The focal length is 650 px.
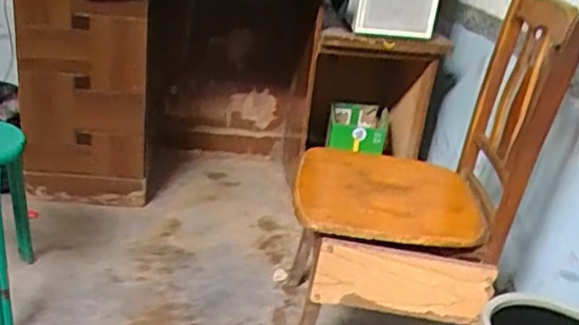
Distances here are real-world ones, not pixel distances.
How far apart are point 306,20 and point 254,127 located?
47.7cm

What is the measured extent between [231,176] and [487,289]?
3.797 feet

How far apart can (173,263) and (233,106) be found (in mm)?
738

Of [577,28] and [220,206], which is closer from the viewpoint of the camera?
[577,28]

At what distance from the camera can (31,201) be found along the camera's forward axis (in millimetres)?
1893

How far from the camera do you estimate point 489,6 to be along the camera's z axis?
2.068 meters

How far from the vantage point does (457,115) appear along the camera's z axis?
219.9 cm

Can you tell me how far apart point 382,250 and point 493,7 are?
107.4cm

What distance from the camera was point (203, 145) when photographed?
2353 millimetres

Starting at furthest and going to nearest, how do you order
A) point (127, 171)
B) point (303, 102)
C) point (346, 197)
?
point (303, 102)
point (127, 171)
point (346, 197)

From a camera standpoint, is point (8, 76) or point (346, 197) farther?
point (8, 76)

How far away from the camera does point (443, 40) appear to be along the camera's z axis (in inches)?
80.42

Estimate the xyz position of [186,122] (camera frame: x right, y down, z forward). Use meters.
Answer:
(-0.363, -0.141, 2.281)

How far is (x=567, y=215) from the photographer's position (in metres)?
1.492

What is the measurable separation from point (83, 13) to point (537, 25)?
1.060 metres

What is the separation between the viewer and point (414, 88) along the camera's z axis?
2195mm

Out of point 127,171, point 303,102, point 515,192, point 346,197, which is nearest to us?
point 515,192

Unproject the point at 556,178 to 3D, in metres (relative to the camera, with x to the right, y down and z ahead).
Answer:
(0.607, 0.037, 1.549)

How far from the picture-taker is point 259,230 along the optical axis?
6.510 ft

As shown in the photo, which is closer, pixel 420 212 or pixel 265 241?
pixel 420 212

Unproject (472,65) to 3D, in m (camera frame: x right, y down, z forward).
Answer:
(0.575, -0.305, 2.138)

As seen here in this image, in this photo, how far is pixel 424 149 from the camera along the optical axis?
232.0cm

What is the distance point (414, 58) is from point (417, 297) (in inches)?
36.35
